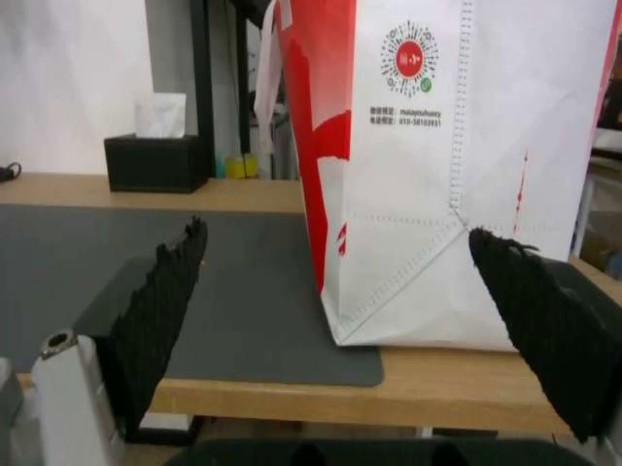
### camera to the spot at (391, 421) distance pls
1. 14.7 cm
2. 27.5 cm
2

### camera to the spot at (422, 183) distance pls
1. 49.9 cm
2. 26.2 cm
2

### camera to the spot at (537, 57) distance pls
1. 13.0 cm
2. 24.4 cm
2

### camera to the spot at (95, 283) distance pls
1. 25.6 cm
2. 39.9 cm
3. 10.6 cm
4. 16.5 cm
2

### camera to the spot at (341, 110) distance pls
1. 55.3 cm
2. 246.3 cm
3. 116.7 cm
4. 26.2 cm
4

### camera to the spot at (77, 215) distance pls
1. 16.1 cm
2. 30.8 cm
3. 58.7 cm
3

